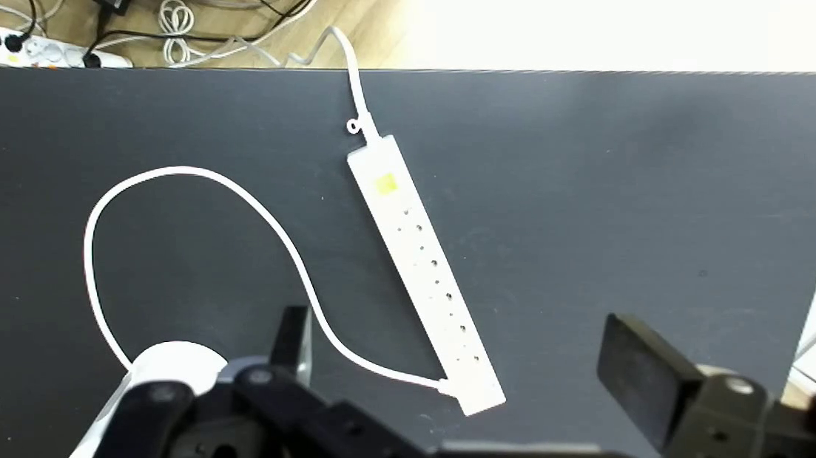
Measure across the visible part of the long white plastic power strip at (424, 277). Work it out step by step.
True span ≈ 5.1 cm
Opposite edges: (405, 286), (449, 267)
Span in the image = √((449 − 405)² + (286 − 267)²) = 48 px
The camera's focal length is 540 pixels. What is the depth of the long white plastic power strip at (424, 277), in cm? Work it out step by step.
Distance from the camera = focal length × true span / span in the image = 540 × 5.1 / 48 = 57.4 cm
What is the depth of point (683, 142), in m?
0.56
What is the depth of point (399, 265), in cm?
57.8
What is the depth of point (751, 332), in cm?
62.8
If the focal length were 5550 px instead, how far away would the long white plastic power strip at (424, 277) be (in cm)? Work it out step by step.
Distance from the camera = focal length × true span / span in the image = 5550 × 5.1 / 48 = 589.7 cm
